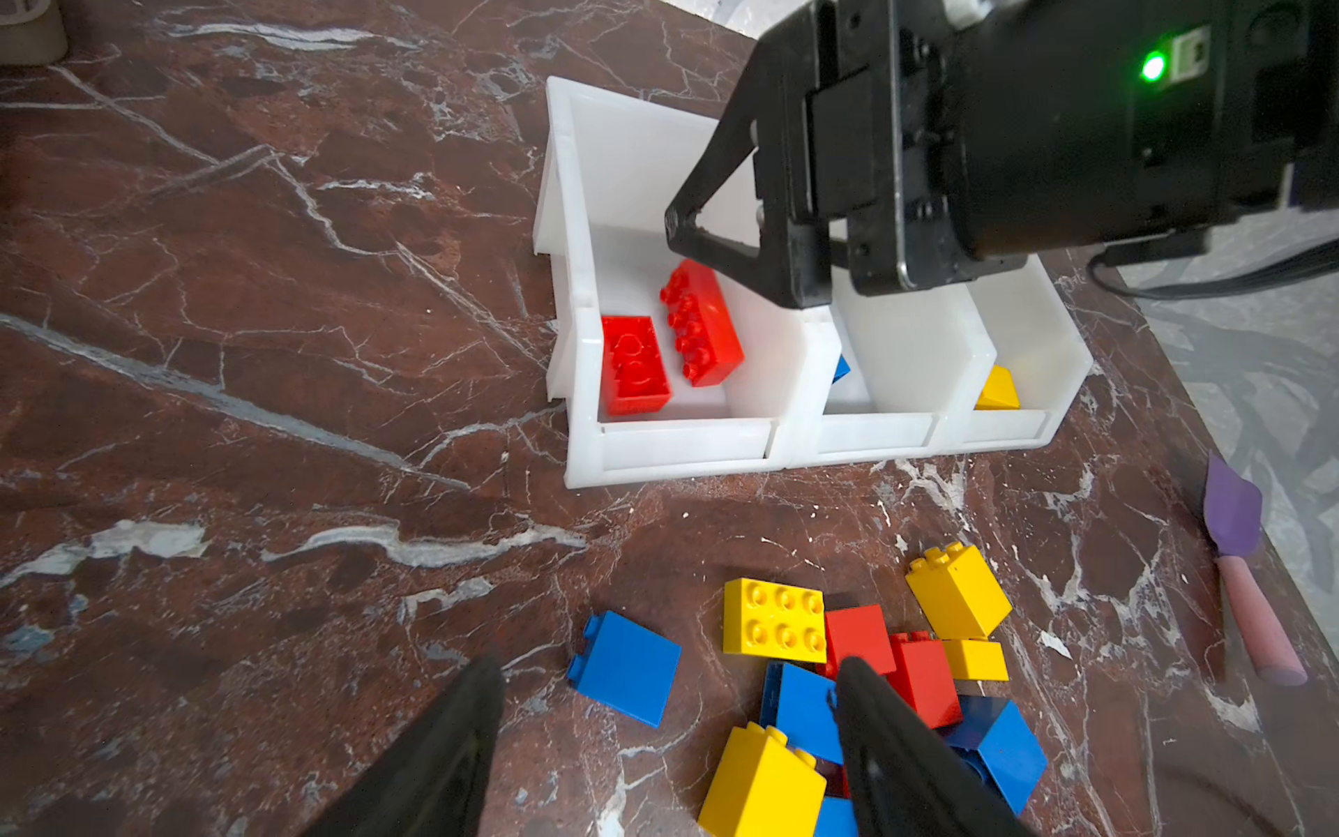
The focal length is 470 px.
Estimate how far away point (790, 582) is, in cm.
26.4
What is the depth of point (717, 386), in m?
0.29
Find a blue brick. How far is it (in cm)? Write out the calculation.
Pixel: (625, 669)
Opposite edges: (586, 648), (671, 686)
Size in pixels = √((671 − 586)² + (686 − 648)²) = 93 px
Actual size ≈ 4.1 cm
Distance from the camera = focal length × actual size ÷ size in pixels = 470 × 4.1 ÷ 93 = 20.7 cm
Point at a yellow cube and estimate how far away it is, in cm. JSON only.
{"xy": [764, 797], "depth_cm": 18.8}
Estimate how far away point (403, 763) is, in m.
0.07
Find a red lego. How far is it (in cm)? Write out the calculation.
Pixel: (708, 347)
Opposite edges: (674, 330), (728, 313)
Size in pixels = √((728 − 674)² + (330 − 313)²) = 57 px
Actual size ≈ 3.2 cm
Distance from the camera = focal length × actual size ÷ size in pixels = 470 × 3.2 ÷ 57 = 26.4 cm
